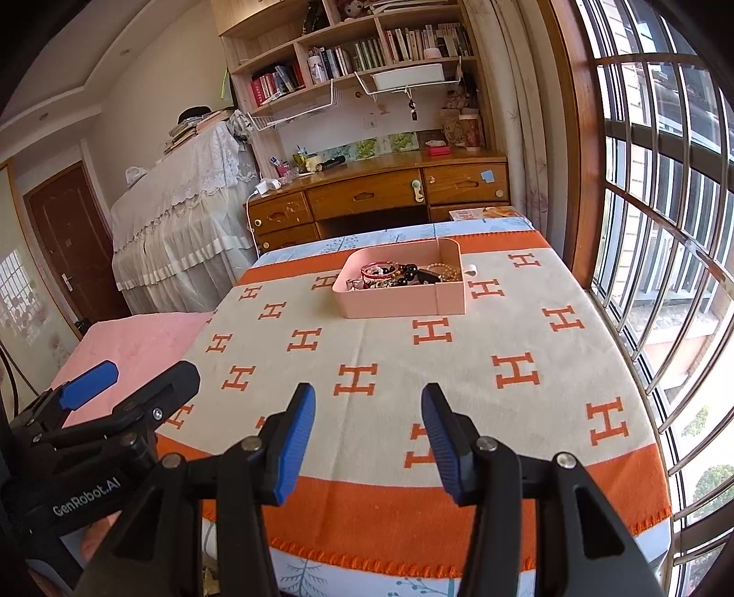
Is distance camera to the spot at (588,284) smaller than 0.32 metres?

Nope

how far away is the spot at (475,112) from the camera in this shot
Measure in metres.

1.044 metres.

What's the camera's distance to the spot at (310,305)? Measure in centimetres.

About 45.2 centimetres from the camera.

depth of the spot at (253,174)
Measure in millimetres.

That's 1301 millimetres.

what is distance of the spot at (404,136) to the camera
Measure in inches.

Maybe 51.6 inches.

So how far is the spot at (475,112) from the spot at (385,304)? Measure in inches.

Approximately 51.5 inches.

